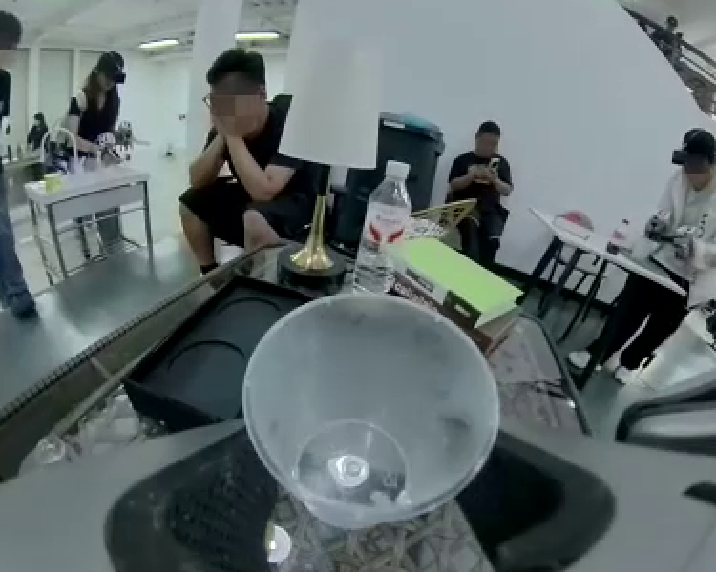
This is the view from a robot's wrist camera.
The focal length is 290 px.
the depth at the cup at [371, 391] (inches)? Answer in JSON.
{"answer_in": 4.0}
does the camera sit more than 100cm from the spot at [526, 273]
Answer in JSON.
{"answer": true}
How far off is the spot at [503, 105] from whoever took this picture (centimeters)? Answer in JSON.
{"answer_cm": 197.4}
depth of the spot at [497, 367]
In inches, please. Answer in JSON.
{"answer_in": 15.9}
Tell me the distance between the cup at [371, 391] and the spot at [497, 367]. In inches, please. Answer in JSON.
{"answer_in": 14.7}
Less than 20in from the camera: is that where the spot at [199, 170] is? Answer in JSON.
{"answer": false}
